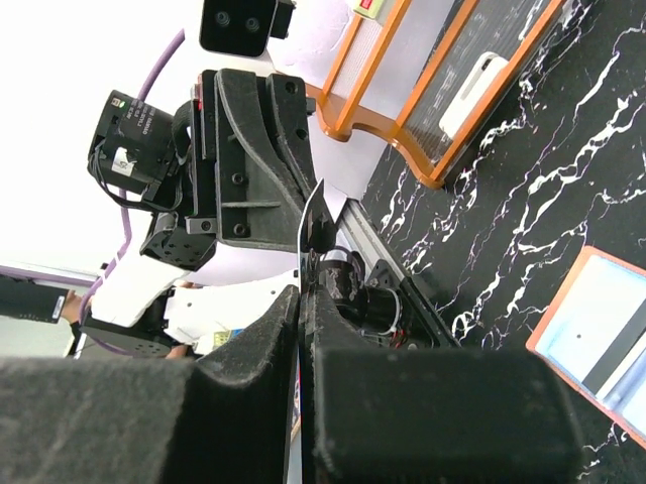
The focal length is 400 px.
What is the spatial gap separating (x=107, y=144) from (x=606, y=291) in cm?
37.9

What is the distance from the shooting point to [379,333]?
537 millimetres

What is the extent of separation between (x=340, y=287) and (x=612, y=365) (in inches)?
11.05

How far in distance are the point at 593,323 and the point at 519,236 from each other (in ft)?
0.390

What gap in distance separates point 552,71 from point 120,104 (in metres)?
0.412

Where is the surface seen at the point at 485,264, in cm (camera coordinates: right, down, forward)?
(17.7, 2.1, 43.4)

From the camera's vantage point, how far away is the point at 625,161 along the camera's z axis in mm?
320

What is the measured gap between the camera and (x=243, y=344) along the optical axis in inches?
3.50

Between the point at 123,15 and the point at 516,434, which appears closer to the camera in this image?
the point at 516,434

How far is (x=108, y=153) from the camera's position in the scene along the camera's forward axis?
271mm

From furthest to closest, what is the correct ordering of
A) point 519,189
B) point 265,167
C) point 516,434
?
point 519,189, point 265,167, point 516,434

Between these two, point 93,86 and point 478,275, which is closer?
point 478,275

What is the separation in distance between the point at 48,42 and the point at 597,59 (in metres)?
0.670

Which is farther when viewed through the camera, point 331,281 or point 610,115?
point 331,281

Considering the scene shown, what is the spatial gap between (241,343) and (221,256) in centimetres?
71.9

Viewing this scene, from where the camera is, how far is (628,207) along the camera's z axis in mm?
310

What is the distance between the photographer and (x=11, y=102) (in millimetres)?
578

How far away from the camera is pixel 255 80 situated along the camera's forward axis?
228 mm

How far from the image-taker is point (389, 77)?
66.8 cm

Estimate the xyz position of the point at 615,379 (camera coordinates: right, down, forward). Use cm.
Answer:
(21.0, 9.6, 28.3)

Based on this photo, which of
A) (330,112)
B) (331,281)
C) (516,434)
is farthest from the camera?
(330,112)

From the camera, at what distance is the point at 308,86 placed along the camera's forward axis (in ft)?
1.943

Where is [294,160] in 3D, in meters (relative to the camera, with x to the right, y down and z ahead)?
(-0.016, -0.045, 0.211)
